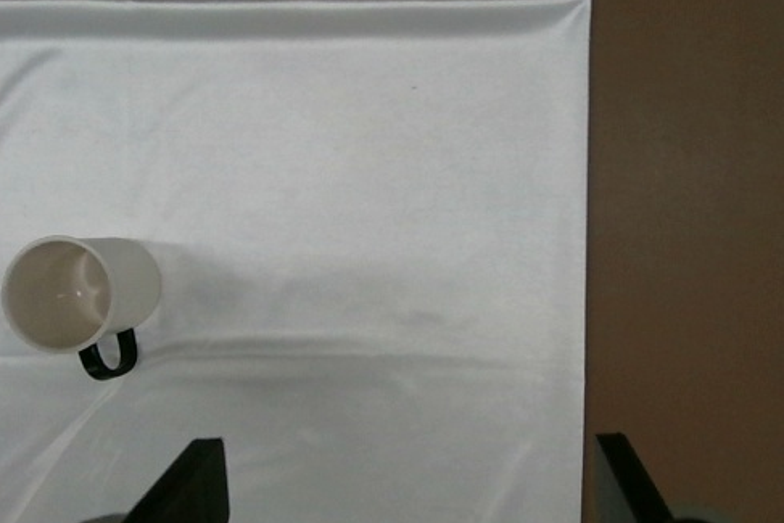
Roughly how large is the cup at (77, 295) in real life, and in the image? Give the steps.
Real span ≈ 10.0 cm
Edge pixels: (57, 353), (99, 238)
Span in pixels = sqrt((99 - 57)^2 + (353 - 238)^2) = 122 px
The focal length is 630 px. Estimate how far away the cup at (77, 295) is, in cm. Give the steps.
Distance = focal length * real span / span in pixels = 630 * 10.0 / 122 = 51.6 cm
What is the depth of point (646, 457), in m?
0.565
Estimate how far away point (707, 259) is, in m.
0.562
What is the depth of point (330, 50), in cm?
57.1
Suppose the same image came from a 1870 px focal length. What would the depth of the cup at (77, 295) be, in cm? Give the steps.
Distance = focal length * real span / span in pixels = 1870 * 10.0 / 122 = 153.3 cm
